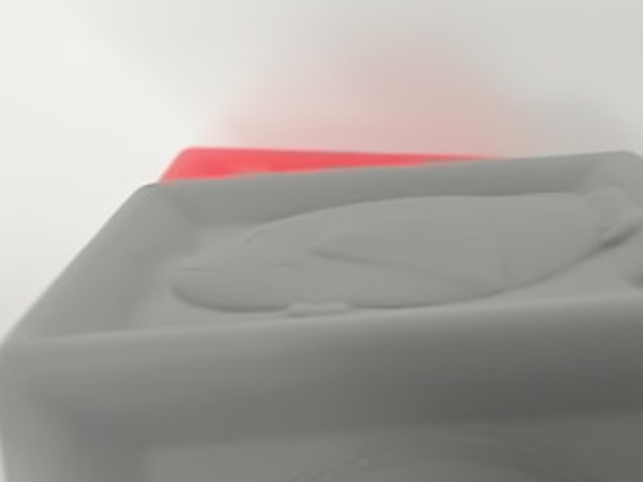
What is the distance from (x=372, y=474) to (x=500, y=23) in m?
0.10

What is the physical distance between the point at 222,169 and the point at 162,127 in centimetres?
1.4

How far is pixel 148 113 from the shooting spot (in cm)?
16.2

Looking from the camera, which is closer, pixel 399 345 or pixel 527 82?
pixel 399 345

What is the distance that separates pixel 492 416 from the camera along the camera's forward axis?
2.56 inches

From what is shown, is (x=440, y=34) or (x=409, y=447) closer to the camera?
(x=409, y=447)

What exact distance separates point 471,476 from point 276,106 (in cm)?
10.2

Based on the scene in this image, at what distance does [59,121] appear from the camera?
163mm

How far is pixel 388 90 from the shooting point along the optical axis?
15.9 centimetres

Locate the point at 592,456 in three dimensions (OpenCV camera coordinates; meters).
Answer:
(0.017, 0.014, 0.066)

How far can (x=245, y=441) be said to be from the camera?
65 mm

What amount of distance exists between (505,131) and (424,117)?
13mm

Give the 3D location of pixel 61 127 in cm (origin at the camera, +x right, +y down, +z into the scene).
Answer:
(-4.0, -1.7, 16.3)

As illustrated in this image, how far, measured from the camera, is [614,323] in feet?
0.21

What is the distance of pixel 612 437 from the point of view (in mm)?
65

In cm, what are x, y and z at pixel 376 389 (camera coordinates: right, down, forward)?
(0.3, 0.9, 6.4)

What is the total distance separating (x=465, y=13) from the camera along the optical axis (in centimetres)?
15.6

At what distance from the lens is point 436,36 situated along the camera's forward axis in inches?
6.18

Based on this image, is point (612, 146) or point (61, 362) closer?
point (61, 362)
